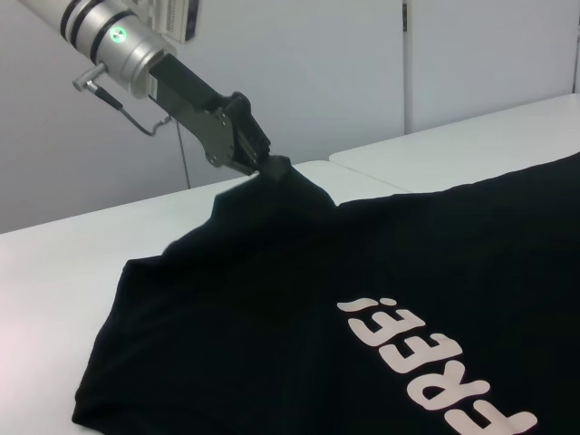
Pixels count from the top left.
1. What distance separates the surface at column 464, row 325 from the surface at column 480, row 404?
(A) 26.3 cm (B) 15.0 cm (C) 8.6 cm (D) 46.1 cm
C
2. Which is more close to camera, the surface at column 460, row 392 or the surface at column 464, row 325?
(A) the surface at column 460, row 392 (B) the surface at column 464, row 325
A
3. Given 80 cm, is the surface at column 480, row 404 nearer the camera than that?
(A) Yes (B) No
A
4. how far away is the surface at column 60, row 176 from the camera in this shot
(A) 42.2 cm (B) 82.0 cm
B
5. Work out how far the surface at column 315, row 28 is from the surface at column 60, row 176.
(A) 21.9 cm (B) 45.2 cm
B
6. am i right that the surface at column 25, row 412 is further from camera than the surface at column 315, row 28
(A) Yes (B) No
B
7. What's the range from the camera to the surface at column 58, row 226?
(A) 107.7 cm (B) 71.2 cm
B
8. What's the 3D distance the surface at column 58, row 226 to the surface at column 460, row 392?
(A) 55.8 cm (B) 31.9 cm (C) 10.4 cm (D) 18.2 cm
A
